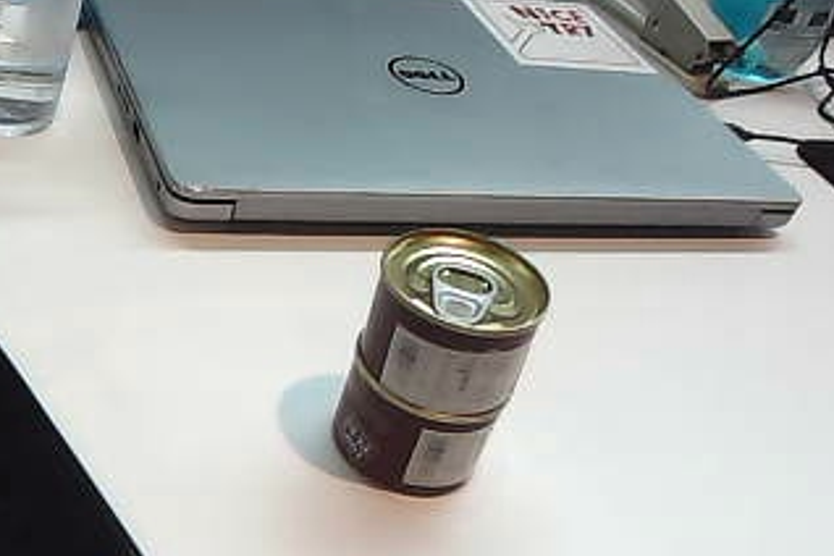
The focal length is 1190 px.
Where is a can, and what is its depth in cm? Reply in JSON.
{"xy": [457, 300], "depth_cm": 37.0}
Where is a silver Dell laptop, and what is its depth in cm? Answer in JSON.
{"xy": [310, 95], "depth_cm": 56.7}
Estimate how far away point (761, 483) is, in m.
0.447
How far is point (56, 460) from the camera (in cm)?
36.7
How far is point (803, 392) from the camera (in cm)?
50.0
